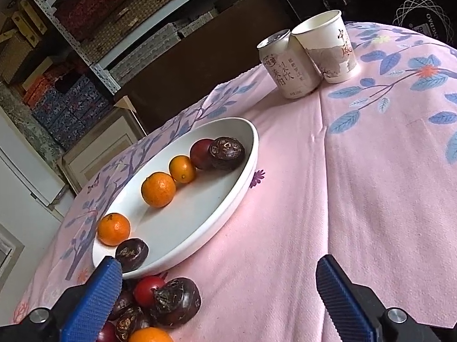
<question>Not the length, the width: how wide is the big orange at column 159, row 187? A rough figure will do.</question>
<answer>Around 5 cm</answer>
<question>distance camera the big orange at column 159, row 187
A rough figure will do.</question>
<answer>Around 34 cm</answer>
<question>depth from camera for the white oval plate
A rough figure will do.</question>
<answer>Around 30 cm</answer>
<question>I need the actual distance from the paper cup at column 322, row 34 to the big orange at column 159, row 187, not the on-screen one. A rough figure will do.</question>
<answer>Around 28 cm</answer>
